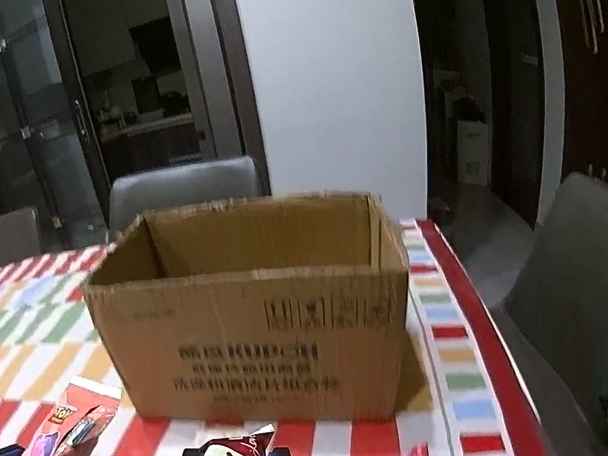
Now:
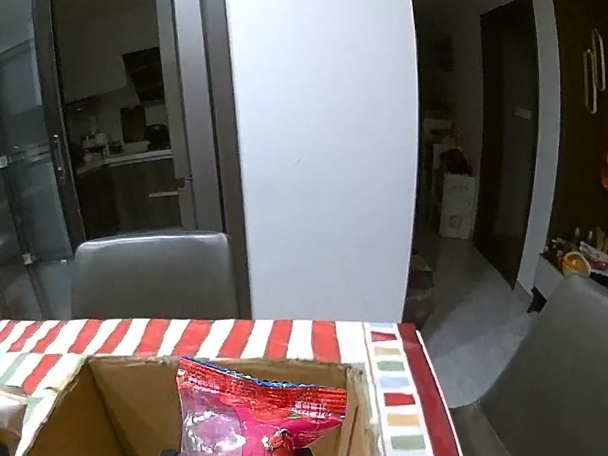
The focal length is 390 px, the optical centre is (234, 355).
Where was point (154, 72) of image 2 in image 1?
[163, 41]
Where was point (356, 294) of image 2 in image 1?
hidden
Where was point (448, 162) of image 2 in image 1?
[461, 110]
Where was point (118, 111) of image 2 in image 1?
[130, 83]
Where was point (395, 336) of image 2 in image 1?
[414, 227]
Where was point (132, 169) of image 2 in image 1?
[150, 136]
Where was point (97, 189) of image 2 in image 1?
[117, 157]
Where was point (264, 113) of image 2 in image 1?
[275, 62]
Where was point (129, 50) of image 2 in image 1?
[135, 24]
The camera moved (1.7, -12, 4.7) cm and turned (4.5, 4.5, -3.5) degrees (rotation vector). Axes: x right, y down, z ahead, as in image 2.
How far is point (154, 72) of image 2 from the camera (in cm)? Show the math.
Match in image 1: (163, 41)
Lens distortion: too large to triangulate
Depth ≈ 276.4 cm
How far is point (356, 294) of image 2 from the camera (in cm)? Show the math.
Match in image 1: hidden, so can't triangulate
Depth ≈ 140.3 cm
